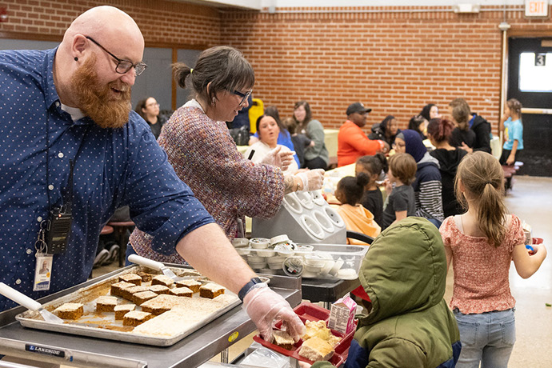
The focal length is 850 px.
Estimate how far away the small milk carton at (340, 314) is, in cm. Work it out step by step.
Edges: (345, 294), (345, 334)
Actual size ≈ 11.3 cm
Size in pixels = 334 - 294 = 40 px
Depth = focal length * actual size / size in pixels = 850 * 11.3 / 40 = 240.1 cm
